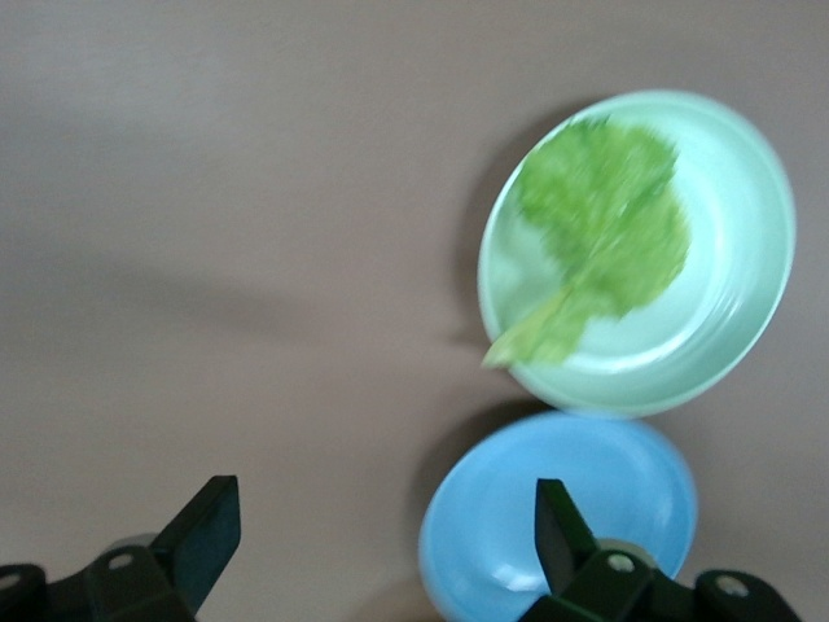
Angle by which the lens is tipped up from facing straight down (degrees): 15
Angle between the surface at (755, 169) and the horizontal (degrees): 30
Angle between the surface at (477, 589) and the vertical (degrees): 74
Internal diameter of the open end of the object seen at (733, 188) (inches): 7
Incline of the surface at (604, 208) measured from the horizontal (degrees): 5
